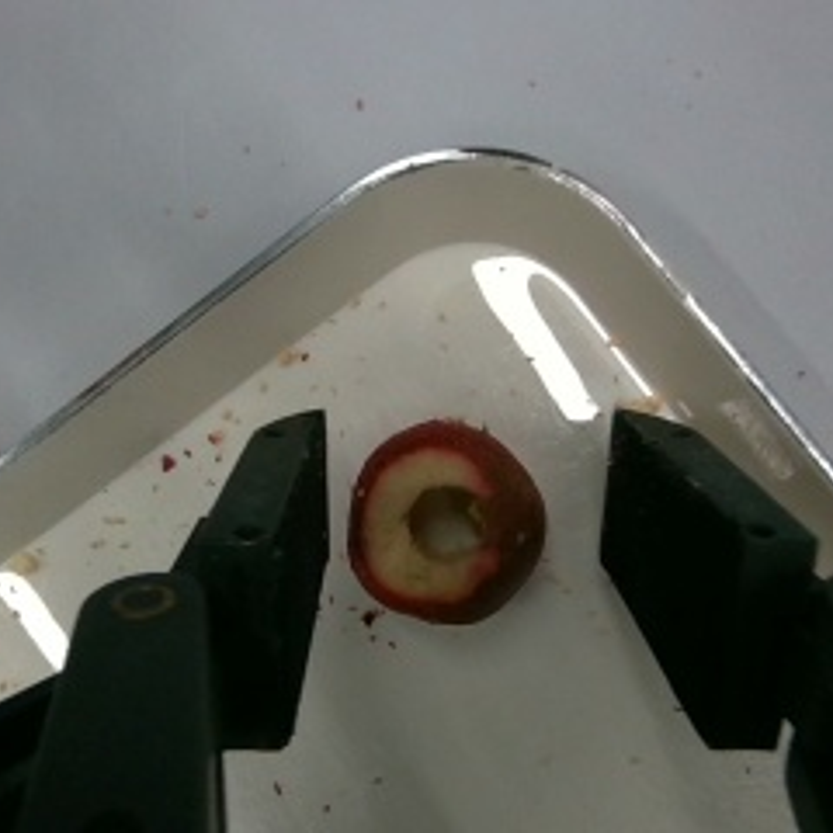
Does the width of the red cored fruit slice exceed 1 cm? Answer in JSON.
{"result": true}
Starting at the red cored fruit slice in the picture, would you move down or up to reach the tray at 470,300? Answer in JSON.
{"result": "up"}
